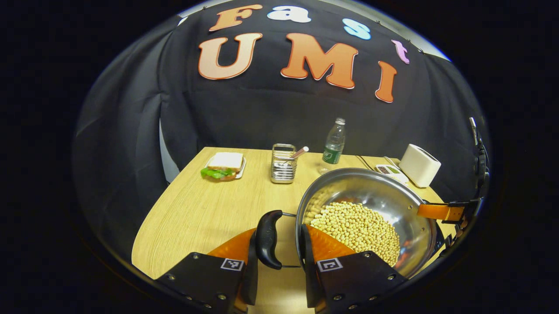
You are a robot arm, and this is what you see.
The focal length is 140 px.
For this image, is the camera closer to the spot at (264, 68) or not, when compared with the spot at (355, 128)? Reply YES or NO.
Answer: YES.
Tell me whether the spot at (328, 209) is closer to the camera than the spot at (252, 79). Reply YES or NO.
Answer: YES.
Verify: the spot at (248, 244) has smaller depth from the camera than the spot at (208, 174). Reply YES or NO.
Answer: YES.
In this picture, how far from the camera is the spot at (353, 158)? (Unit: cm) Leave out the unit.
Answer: 64.1
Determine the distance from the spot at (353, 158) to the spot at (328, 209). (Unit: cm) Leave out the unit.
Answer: 52.9
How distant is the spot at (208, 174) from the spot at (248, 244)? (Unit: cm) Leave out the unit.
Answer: 33.4
